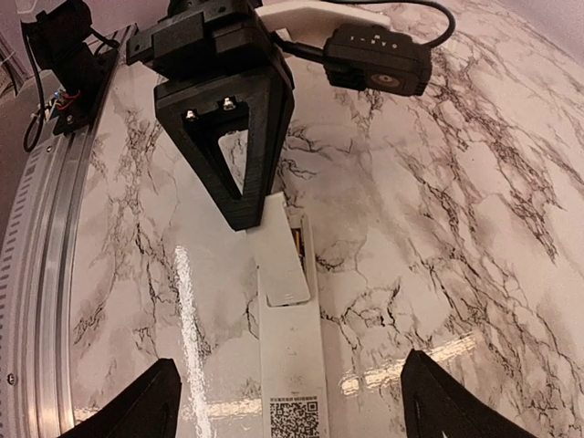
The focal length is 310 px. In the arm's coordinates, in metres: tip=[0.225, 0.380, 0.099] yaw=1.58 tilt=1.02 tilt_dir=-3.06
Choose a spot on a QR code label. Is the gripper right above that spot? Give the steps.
QR code label: at (293, 414)
Where the gripper would land: (304, 381)
Offset right in the picture ≈ -0.006 m
Offset up in the picture ≈ -0.019 m
Picture right, in the arm's axes = (cos(yaw), sin(yaw)) = (cos(1.58), sin(1.58)) = (-0.009, 1.000)
Picture up, in the arm's axes = (-sin(yaw), cos(yaw)) = (-1.000, -0.009)
Move = offset right × picture right + offset up × picture up = -0.006 × (-0.009, 1.000) + (-0.019) × (-1.000, -0.009) = (0.019, -0.006) m
New position = tip + move = (0.225, 0.380) + (0.019, -0.006) = (0.244, 0.374) m
Distance to move = √(0.019² + (-0.006)²) = 0.01992 m
Lined up (within 0.02 m)? 0.01992 < 0.02, so yes
